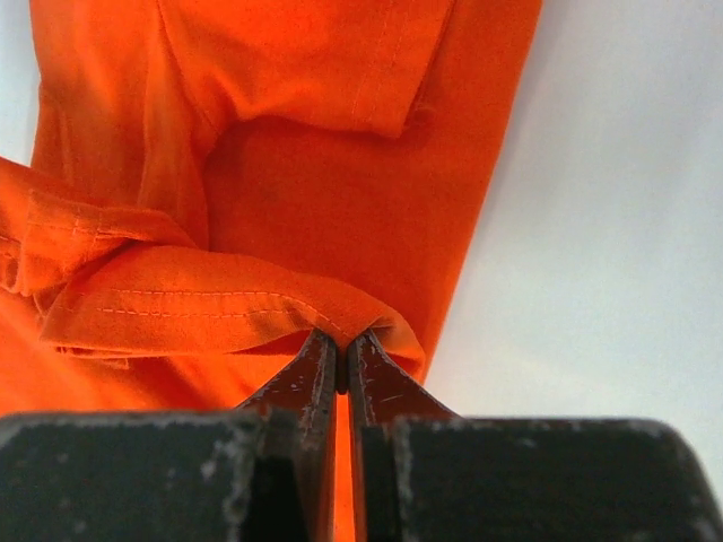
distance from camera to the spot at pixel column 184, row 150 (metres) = 0.178
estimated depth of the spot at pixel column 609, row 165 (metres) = 0.160
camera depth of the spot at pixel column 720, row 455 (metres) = 0.157
